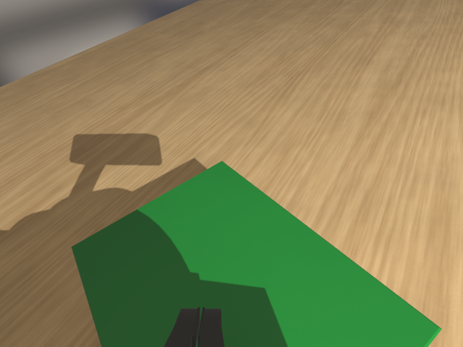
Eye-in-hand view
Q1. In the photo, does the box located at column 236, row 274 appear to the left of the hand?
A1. nope

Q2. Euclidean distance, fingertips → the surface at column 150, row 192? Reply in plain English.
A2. Approximately 18.8 cm.

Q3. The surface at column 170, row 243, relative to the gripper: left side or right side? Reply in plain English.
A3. The answer is left.

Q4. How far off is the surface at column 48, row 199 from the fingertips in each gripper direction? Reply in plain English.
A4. It's 18.0 cm left, 0.0 cm up and 19.4 cm forward.

